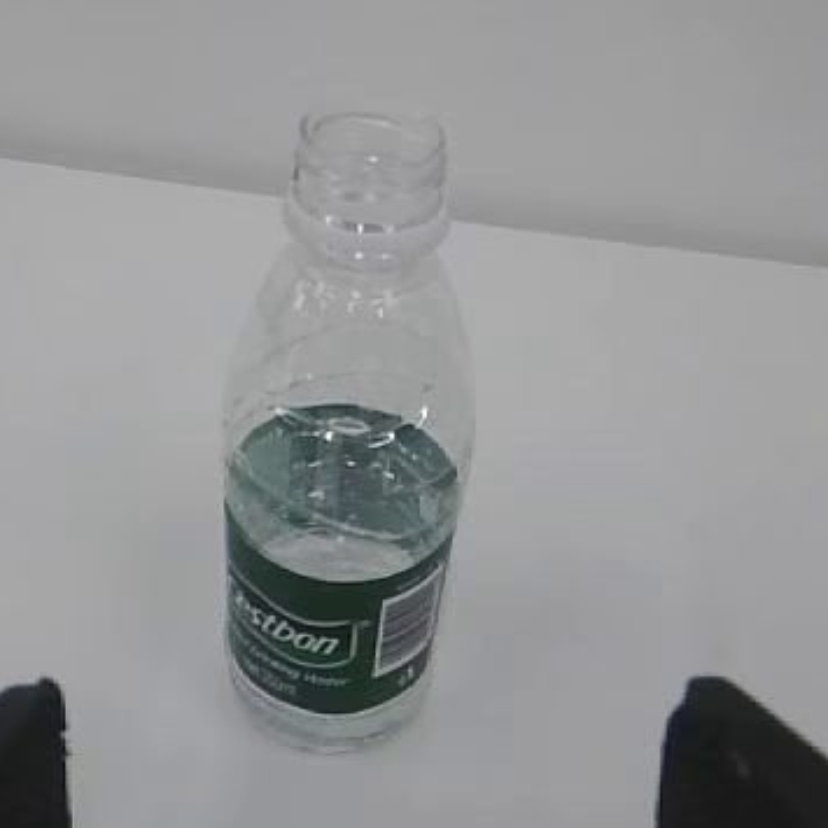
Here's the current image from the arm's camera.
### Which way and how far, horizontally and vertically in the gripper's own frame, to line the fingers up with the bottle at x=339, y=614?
2 millimetres left, 67 millimetres down

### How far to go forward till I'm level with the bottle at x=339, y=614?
132 millimetres

